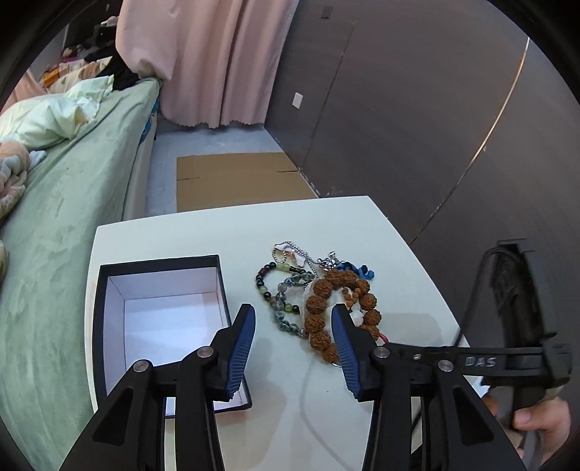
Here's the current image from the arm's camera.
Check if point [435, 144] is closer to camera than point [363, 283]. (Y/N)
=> N
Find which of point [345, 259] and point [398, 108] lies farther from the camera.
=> Point [398, 108]
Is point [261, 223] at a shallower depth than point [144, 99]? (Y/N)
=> Y
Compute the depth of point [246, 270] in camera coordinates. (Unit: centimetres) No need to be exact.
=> Around 23 cm
